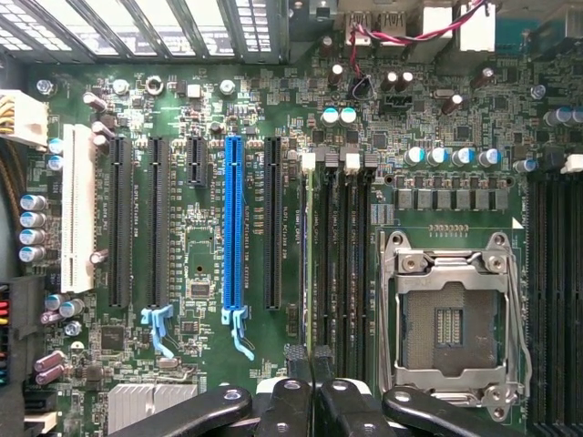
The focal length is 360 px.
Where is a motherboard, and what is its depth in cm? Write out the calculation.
Location: (258, 211)
Opposite edges: (42, 245), (527, 239)
Size in pixels = sqrt((527 - 42)**2 + (245 - 239)**2) = 485 px
True size ~ 26.9 cm
Distance from the camera = focal length * true size / size in pixels = 360 * 26.9 / 485 = 20.0 cm
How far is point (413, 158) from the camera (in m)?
0.192
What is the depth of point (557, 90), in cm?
20.0
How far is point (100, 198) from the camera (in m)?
0.197
